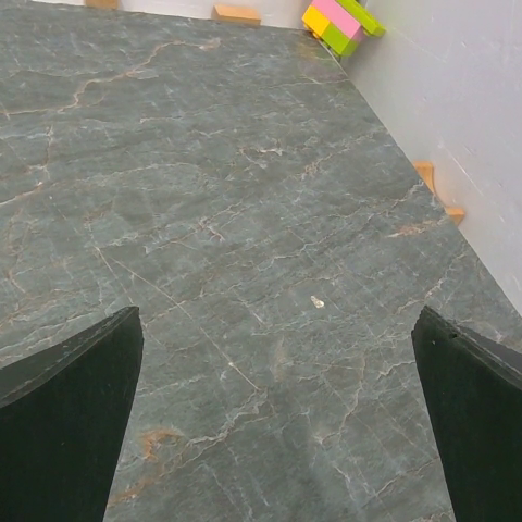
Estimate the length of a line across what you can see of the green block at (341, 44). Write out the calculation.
Real size ≈ 4.0 cm
Edge pixels: (324, 30), (352, 53)
Size in pixels = √((352 − 324)² + (53 − 30)²) = 36 px
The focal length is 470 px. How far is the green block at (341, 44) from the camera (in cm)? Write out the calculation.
Depth = focal length × real size ÷ size in pixels = 470 × 4.0 ÷ 36 = 52.2 cm
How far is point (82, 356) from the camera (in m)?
0.10
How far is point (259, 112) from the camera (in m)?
0.41
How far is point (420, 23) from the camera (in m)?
0.46
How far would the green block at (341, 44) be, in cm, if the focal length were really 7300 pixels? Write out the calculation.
Depth = focal length × real size ÷ size in pixels = 7300 × 4.0 ÷ 36 = 811.1 cm
